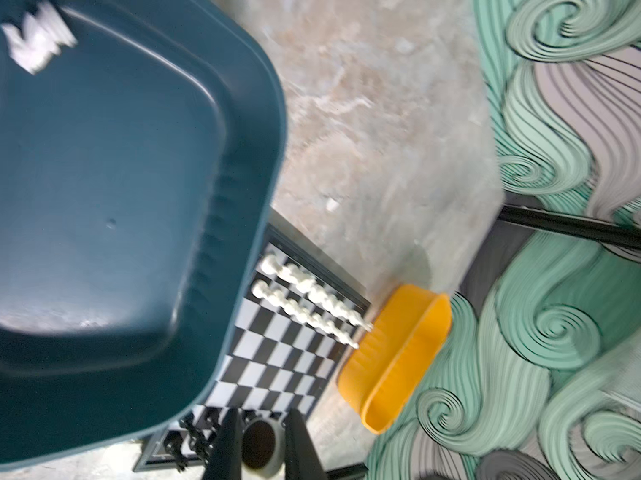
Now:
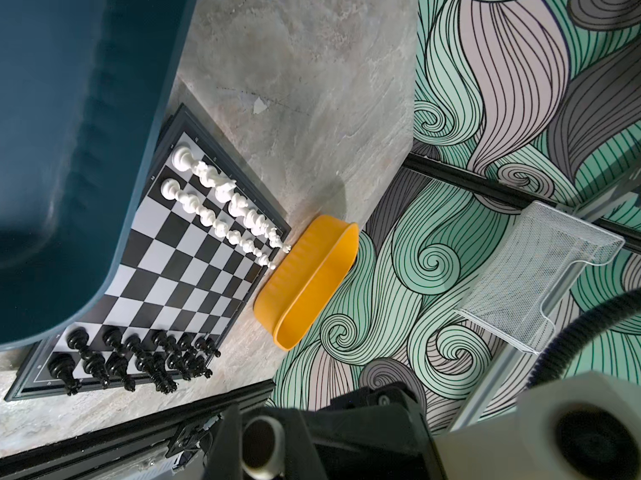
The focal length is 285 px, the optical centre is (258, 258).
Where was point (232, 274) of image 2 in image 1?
[315, 354]
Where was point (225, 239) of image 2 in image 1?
[306, 323]
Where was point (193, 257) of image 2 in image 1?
[278, 341]
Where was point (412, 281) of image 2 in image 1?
[532, 352]
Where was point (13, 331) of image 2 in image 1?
[149, 418]
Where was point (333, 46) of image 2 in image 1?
[397, 139]
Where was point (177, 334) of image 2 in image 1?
[264, 413]
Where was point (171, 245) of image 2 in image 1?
[260, 334]
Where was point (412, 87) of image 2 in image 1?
[492, 144]
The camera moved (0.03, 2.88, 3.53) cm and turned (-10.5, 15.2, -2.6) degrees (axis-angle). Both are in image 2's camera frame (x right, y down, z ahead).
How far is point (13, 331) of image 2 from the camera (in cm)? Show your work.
Same point in image 1: (149, 418)
Lens distortion: small, but non-square pixels can throw off triangulation
Depth ≈ 15.7 cm
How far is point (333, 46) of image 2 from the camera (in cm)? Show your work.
Same point in image 1: (397, 139)
Lens distortion: small, but non-square pixels can throw off triangulation
Depth ≈ 33.8 cm
